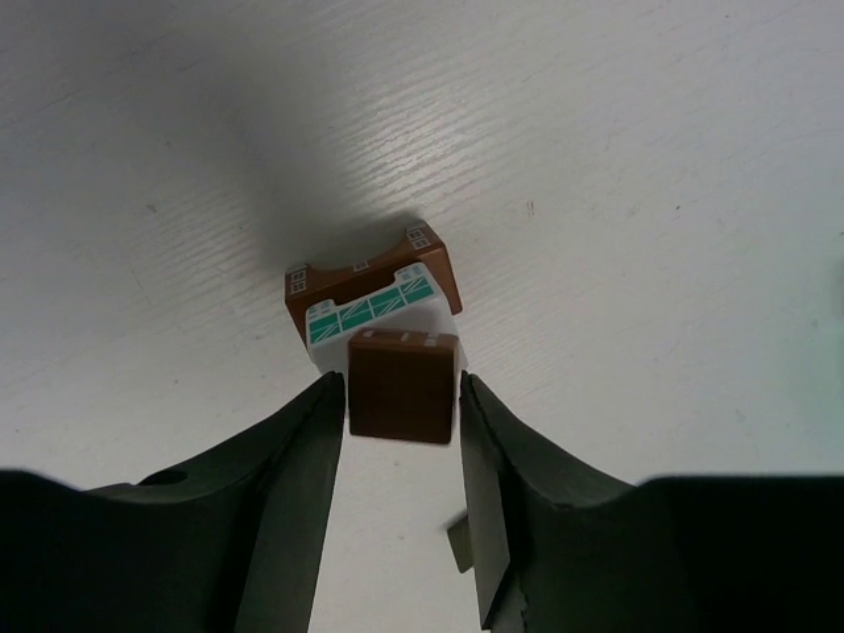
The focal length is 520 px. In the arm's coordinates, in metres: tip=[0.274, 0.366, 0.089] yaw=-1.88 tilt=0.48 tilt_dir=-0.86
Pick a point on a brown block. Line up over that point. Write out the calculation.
Brown block: at (402, 372)
Spot straight below the gripper: (400, 381)
Gap right in the image: about -0.002 m
Gap up in the image: about 0.009 m
Image right, in the arm's axes = (cos(yaw), sin(yaw)) = (cos(-1.88), sin(-1.88)) = (-0.304, -0.953)
Image up, in the arm's axes = (-sin(yaw), cos(yaw)) = (0.953, -0.304)
Move = gap right * image right + gap up * image up = -0.002 * (-0.304, -0.953) + 0.009 * (0.953, -0.304) = (0.009, -0.001) m
Goal = tip + move = (0.274, 0.366) + (0.009, -0.001) = (0.283, 0.365) m
Length of the move = sqrt(0.009^2 + (-0.001)^2) = 0.009 m
Lined up to begin with (within 0.02 m)? 0.009 < 0.02, so yes
